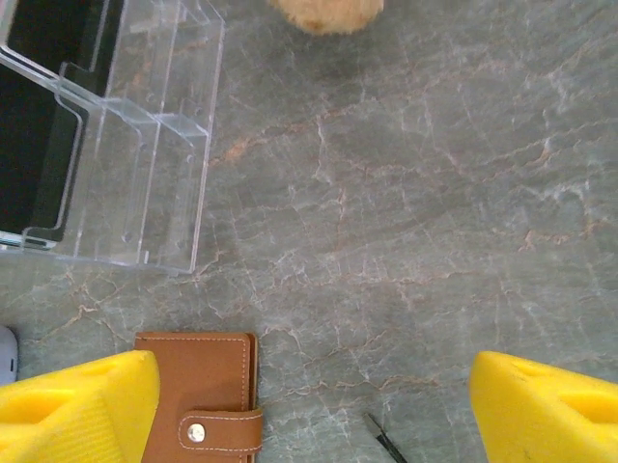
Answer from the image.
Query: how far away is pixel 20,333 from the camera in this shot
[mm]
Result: Around 265 millimetres.
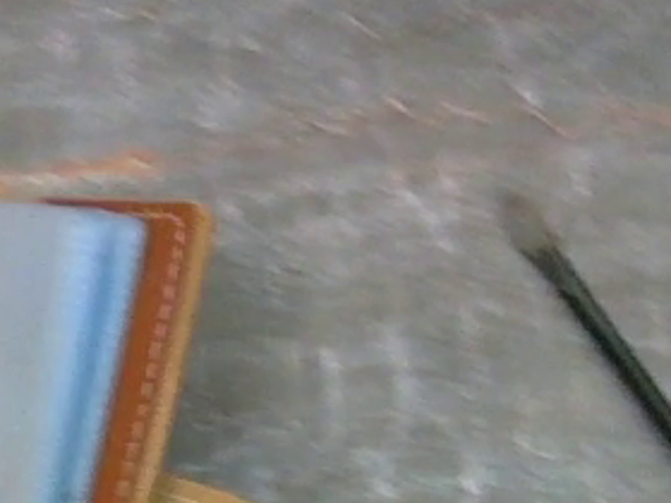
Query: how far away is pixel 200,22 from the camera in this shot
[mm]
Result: Around 195 millimetres.
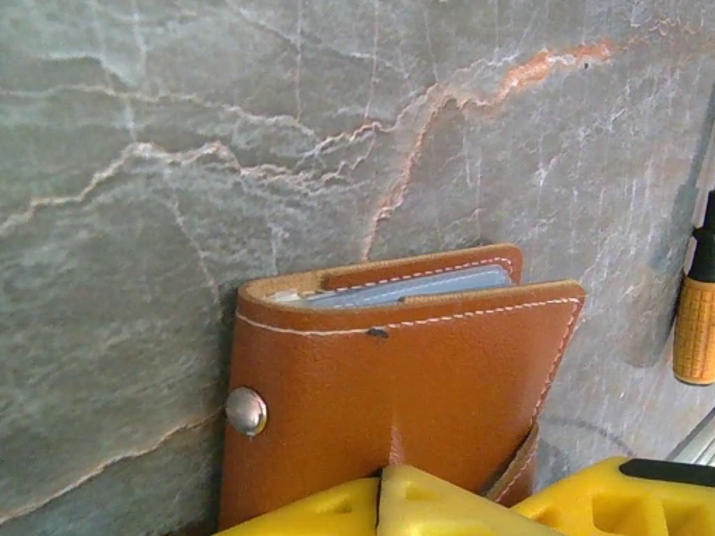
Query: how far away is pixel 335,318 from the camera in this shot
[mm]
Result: Around 78 millimetres.
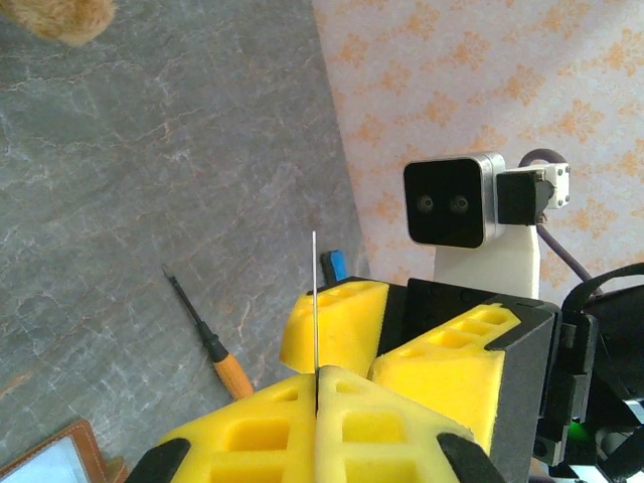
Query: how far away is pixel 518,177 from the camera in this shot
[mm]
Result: Around 164 millimetres.
